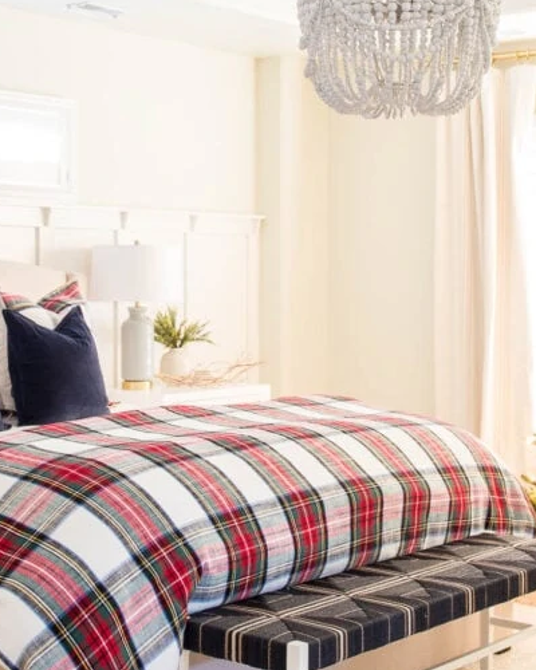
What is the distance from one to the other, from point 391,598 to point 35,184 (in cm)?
312

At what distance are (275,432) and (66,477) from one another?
0.76m

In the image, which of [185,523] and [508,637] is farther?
[508,637]

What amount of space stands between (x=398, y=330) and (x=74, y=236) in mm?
1900

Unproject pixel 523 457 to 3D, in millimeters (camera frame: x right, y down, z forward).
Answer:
(1225, 588, 6648)

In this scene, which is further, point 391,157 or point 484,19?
point 391,157

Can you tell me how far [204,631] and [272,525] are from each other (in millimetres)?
412

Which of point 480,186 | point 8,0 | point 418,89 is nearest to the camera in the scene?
point 418,89

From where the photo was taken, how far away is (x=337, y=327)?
24.1 ft

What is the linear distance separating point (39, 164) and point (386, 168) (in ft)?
6.60

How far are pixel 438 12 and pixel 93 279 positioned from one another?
267 centimetres

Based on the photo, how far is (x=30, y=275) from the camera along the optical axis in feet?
18.3

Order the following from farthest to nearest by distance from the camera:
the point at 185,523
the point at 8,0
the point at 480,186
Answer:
the point at 480,186
the point at 8,0
the point at 185,523

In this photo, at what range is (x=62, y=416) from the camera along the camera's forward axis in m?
4.61

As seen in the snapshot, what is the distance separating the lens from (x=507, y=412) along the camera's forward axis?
265 inches

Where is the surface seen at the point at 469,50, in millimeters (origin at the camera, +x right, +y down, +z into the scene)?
(549, -775, 3770)

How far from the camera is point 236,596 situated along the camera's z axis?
3276mm

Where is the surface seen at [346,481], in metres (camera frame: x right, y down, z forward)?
(0.21, 0.39, 3.69)

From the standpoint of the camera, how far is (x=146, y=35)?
638cm

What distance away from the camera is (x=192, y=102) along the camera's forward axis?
262 inches

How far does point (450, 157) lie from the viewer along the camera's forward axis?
6.80 m

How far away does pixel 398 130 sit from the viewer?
7079 millimetres

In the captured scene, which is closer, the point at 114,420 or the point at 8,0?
the point at 114,420
